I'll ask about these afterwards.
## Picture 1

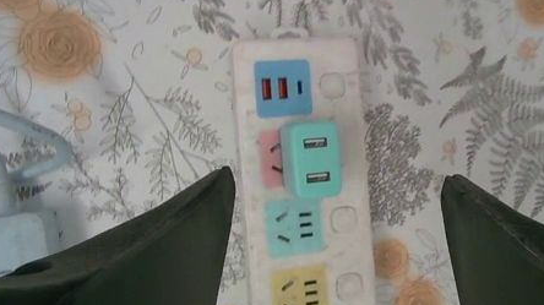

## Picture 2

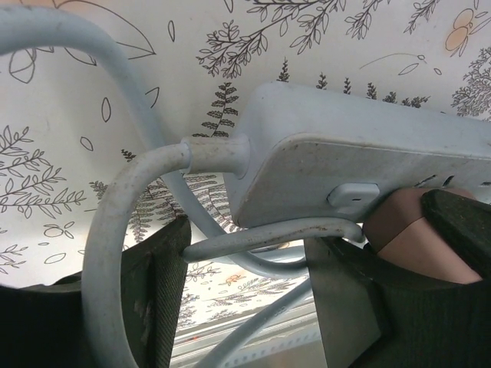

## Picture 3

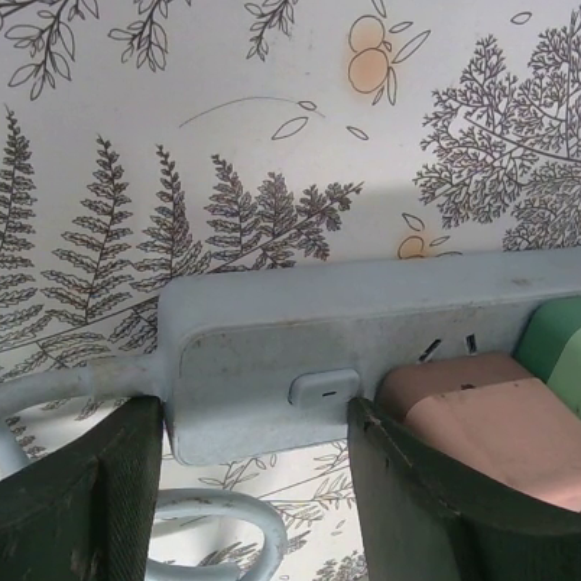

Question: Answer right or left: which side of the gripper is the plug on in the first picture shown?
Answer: left

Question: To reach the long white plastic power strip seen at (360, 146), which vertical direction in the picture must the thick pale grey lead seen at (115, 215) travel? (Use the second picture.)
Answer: up

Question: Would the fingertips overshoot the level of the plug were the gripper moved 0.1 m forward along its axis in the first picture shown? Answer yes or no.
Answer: yes

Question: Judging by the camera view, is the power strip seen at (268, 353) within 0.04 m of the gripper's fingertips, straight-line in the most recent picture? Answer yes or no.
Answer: yes

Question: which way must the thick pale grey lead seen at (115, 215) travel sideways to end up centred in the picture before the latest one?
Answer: right

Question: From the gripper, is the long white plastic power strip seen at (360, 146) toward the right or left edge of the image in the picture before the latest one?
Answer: right

